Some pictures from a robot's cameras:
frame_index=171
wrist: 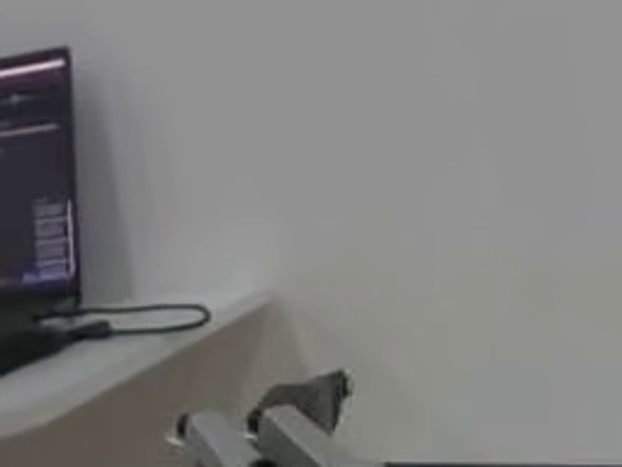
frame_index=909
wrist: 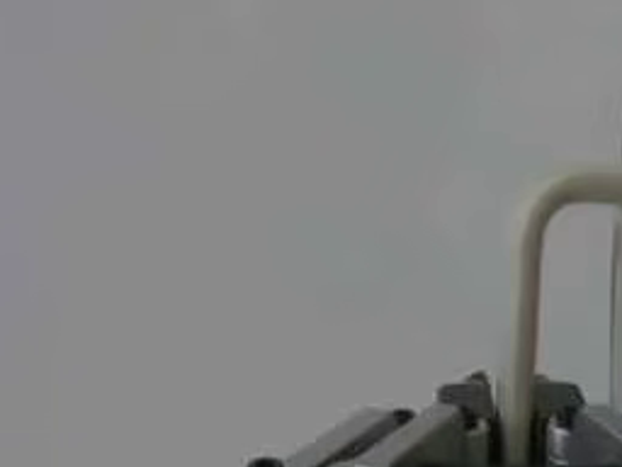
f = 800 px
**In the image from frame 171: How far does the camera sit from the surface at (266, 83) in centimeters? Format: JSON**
{"estimate_cm": 79.6}

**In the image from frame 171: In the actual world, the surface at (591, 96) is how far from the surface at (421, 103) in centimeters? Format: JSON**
{"estimate_cm": 15.7}

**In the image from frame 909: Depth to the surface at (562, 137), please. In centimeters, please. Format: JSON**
{"estimate_cm": 47.1}

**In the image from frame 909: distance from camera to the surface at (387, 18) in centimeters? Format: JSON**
{"estimate_cm": 48.0}

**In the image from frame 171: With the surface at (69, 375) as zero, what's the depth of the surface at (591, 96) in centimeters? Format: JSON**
{"estimate_cm": 10.8}

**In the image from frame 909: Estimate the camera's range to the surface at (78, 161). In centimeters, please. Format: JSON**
{"estimate_cm": 52.3}

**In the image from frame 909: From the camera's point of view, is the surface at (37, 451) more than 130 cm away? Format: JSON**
{"estimate": false}

